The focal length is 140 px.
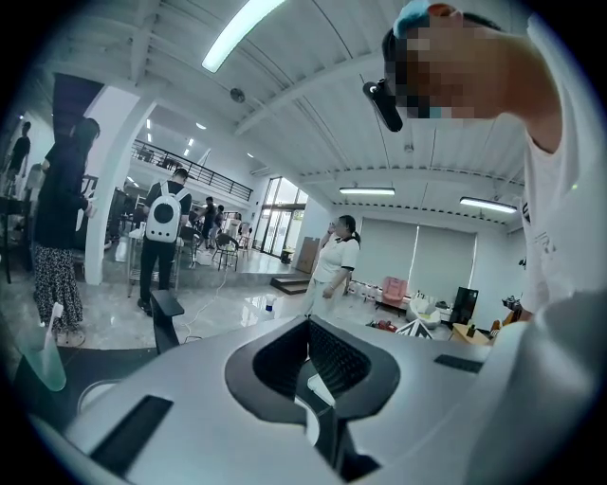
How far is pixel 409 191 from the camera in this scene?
8.862 ft

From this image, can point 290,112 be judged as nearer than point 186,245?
Yes

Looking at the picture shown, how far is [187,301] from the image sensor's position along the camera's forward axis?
1.59 metres

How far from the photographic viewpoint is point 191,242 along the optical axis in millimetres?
2264

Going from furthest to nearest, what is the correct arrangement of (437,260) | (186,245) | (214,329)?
(437,260) > (186,245) > (214,329)

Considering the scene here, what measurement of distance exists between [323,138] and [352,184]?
1.53m

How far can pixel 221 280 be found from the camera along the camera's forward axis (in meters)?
2.38

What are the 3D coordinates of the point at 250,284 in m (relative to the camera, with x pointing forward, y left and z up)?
(2.917, 1.204, -0.872)

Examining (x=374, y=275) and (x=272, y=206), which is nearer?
(x=374, y=275)

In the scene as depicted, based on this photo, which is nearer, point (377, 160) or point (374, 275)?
point (377, 160)

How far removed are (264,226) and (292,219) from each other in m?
1.17

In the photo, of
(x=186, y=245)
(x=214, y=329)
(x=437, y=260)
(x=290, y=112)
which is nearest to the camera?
(x=214, y=329)

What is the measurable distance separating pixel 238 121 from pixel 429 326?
543.7 cm

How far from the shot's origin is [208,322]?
1397 mm

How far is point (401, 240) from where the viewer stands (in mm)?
3662

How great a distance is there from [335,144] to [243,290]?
3114mm

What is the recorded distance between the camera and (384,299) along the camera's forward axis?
331.7 cm

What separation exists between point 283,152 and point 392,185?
2.40 meters

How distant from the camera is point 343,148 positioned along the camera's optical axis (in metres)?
2.06

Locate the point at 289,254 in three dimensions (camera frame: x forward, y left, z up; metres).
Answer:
(5.206, 0.613, -0.362)

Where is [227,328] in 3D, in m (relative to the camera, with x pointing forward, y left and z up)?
(1.429, 0.943, -0.999)

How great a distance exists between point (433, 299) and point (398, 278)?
3.728 feet

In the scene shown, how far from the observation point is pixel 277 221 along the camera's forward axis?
208.05 inches
